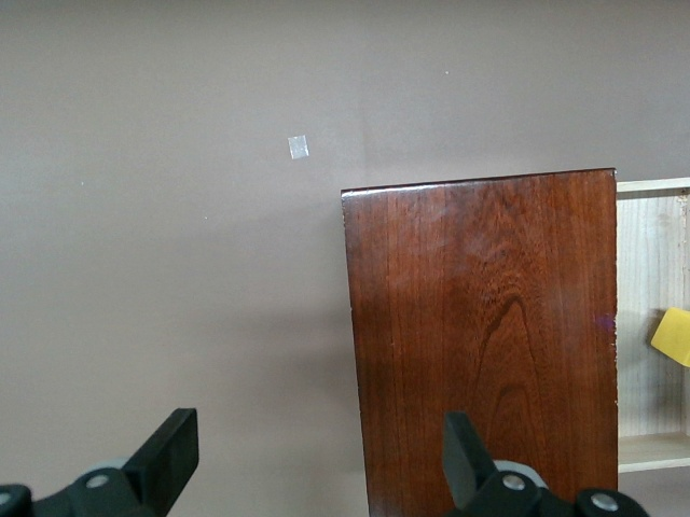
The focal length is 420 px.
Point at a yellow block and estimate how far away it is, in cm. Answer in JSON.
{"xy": [674, 336], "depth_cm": 46.0}
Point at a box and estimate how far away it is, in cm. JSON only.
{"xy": [485, 345], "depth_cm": 40.1}
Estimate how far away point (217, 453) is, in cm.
63.6
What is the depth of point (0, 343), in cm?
61.3
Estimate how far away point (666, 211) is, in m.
0.48
